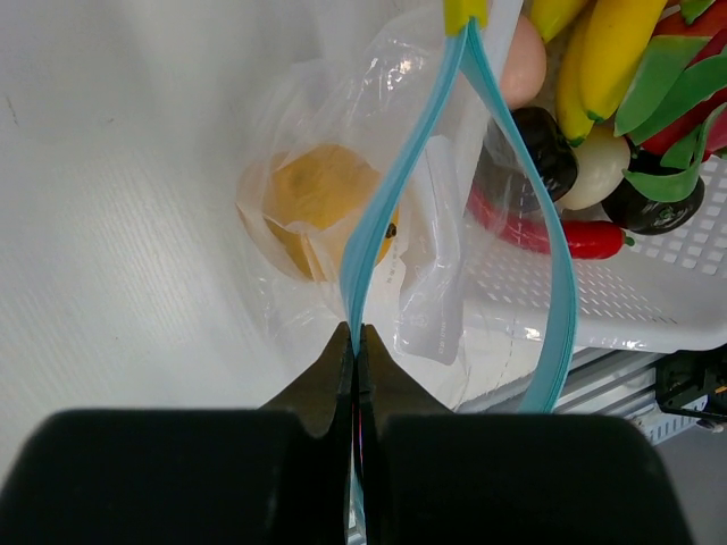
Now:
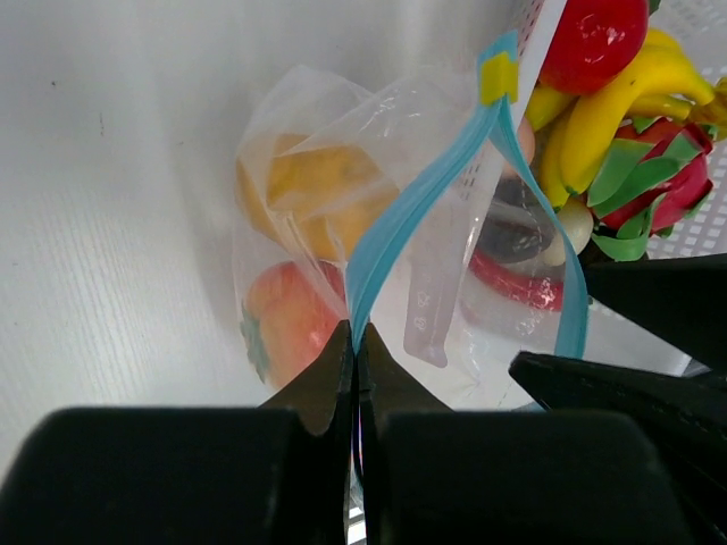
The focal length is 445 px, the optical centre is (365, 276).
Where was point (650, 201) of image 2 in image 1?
[704, 117]
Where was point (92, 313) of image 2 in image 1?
[57, 321]
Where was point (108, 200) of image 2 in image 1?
[44, 197]
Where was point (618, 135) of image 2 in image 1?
[658, 31]
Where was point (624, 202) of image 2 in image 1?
[667, 122]
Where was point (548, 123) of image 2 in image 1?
[565, 26]
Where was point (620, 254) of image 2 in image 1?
[662, 194]
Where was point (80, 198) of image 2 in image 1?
[11, 198]
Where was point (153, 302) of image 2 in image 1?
[121, 301]
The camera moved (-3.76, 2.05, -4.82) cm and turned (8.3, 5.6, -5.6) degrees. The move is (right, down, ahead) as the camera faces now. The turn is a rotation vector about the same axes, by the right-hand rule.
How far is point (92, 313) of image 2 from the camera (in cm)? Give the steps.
Match in image 1: (57, 321)
Lens distortion: small
Corrected for the turn = (57, 321) rotated by (-8.3, -5.6, 5.6) degrees = (-27, 358)
Disparity in x = -27 − 92 = -119 px
Pixels from centre = -27 − 365 = -392 px
Depth = (focal length × move right − pixels from centre × move ahead) ÷ disparity = (445 × (-3.76) − (-392) × (-4.82)) ÷ (-119) = (-1673.2 − 1889.44) ÷ (-119) = -3562.64 ÷ (-119) = 29.9 cm
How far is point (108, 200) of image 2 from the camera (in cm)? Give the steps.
Match in image 1: (44, 197)
Lens distortion: small
Corrected for the turn = (44, 197) rotated by (-8.3, -5.6, 5.6) degrees = (-12, 224)
Disparity in x = -12 − 108 = -120 px
Pixels from centre = -12 − 365 = -377 px
Depth = (focal length × move right − pixels from centre × move ahead) ÷ disparity = (445 × (-3.76) − (-377) × (-4.82)) ÷ (-120) = (-1673.2 − 1817.14) ÷ (-120) = -3490.34 ÷ (-120) = 29.1 cm
